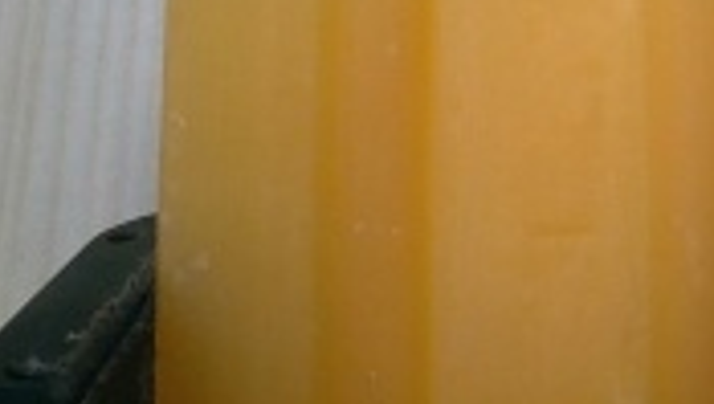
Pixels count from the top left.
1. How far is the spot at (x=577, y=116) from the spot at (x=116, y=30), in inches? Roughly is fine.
5 in.
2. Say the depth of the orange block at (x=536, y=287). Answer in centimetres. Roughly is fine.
7 cm.
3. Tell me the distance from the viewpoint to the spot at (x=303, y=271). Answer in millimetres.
76 mm.
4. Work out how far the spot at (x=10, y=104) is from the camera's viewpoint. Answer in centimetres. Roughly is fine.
18 cm.
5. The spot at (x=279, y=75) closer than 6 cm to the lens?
No.
